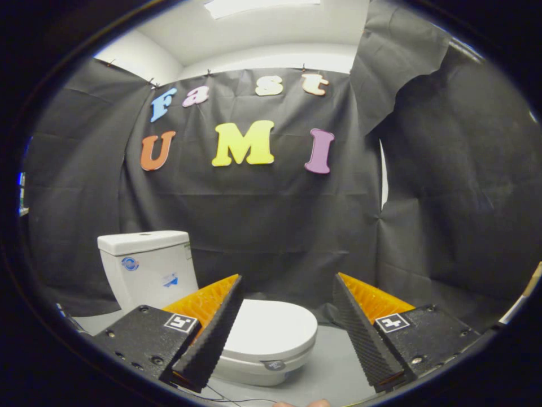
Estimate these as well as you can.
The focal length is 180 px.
<question>Quick one: depth of the spot at (279, 280)?</question>
<answer>114.5cm</answer>
<question>The spot at (383, 92) closer than the spot at (169, 216)?</question>
<answer>yes</answer>
<question>Quick one: depth of the spot at (174, 130)?</question>
<answer>116.8cm</answer>
<question>Depth reading at the spot at (235, 173)?</question>
<answer>112.3cm</answer>
